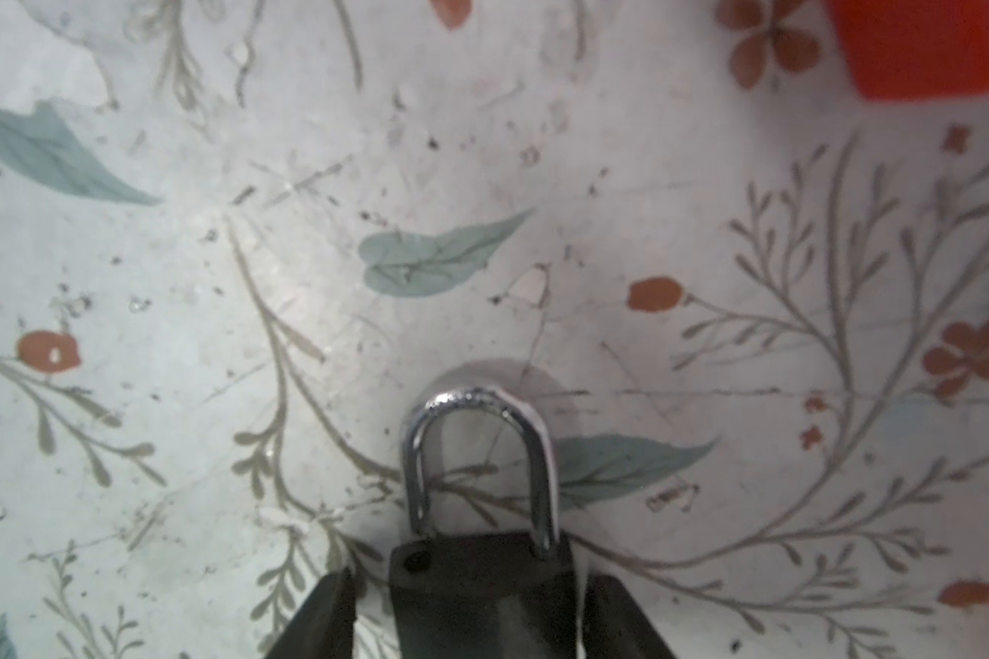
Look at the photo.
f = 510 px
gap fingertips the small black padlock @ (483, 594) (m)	0.015
